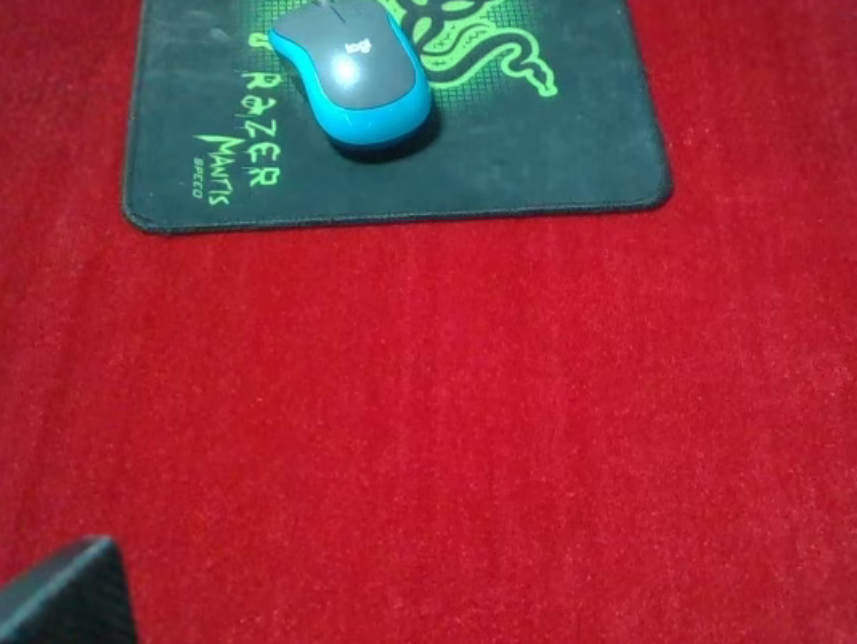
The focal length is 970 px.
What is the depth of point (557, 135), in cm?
46.1
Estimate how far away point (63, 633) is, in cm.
9.6
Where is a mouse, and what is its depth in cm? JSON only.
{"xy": [353, 58], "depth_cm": 42.9}
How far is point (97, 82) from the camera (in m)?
0.465
